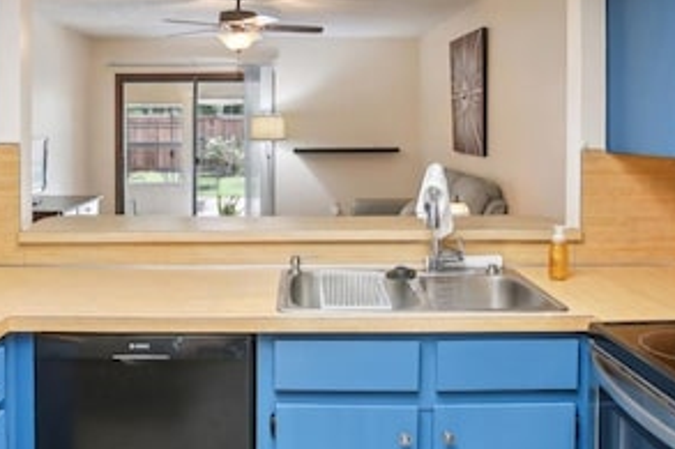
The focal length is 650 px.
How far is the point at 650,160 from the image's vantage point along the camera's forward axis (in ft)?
7.74

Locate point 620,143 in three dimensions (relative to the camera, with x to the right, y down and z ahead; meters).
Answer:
(0.96, -0.29, 2.24)

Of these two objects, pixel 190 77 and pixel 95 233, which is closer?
pixel 95 233

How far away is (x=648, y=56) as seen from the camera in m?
2.01

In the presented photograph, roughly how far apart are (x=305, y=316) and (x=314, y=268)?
502 millimetres

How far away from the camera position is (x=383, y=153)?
6.76m

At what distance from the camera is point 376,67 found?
6.66m

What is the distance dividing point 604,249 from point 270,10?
347 centimetres

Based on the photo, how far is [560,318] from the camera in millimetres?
1823

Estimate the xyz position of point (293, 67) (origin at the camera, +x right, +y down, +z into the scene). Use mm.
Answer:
(-466, -1655, 6664)

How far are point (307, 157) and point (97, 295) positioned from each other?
4.96 meters

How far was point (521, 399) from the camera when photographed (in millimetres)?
1874

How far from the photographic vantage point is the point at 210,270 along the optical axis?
229 cm

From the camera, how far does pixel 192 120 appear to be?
6.95 meters

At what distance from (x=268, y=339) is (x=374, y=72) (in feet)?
17.2

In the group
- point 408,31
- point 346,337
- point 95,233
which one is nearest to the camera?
point 346,337

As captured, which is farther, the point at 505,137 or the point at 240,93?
the point at 240,93

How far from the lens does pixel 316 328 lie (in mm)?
1802

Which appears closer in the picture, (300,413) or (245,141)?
(300,413)

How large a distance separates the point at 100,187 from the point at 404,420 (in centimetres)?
588

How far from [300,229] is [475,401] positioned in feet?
2.87

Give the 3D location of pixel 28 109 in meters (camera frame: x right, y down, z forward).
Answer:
(-1.13, -0.43, 2.32)

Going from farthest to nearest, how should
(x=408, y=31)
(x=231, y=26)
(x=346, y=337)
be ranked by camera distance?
(x=408, y=31) > (x=231, y=26) > (x=346, y=337)
